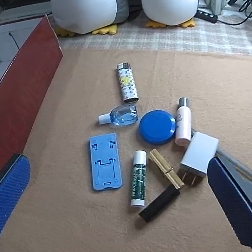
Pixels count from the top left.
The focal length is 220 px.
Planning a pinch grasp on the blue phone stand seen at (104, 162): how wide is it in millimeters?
roughly 38 mm
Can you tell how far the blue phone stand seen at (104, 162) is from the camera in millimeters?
Somewhere near 272 mm.
